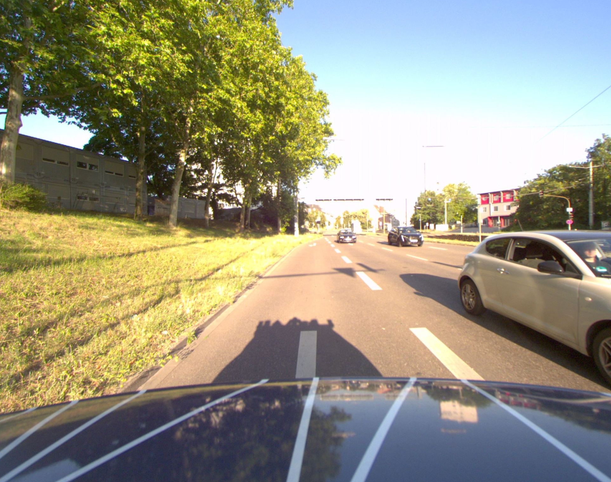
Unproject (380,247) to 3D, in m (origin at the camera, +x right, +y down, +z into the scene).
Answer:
(6.10, 0.50, 23.20)

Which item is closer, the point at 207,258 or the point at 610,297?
the point at 610,297

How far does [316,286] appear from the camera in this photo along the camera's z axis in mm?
8600

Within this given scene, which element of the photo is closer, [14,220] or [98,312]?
[98,312]

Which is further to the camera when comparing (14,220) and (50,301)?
(14,220)

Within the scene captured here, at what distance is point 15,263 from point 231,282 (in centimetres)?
485

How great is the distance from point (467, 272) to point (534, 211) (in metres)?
62.0

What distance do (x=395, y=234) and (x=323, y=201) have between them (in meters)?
19.7

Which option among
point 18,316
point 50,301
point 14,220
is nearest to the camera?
point 18,316

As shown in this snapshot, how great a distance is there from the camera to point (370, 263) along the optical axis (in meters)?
13.6

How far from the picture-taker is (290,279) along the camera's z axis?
997 centimetres

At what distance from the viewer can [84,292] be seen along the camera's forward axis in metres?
6.28

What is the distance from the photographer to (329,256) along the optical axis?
56.9 ft

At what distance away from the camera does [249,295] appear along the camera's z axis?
7728mm

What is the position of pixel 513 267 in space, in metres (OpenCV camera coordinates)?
(3.42, 0.43, 4.61)

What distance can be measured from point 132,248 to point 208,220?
82.9ft

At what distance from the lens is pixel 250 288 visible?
822 cm

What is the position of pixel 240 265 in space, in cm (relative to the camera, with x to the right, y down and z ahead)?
(-293, 110, 1312)

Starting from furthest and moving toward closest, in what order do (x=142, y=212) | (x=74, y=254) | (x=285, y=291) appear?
(x=142, y=212), (x=74, y=254), (x=285, y=291)

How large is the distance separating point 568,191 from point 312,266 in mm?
54459

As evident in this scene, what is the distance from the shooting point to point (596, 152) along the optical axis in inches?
1689

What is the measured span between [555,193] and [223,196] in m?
54.3

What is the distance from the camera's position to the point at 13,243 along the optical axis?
816cm
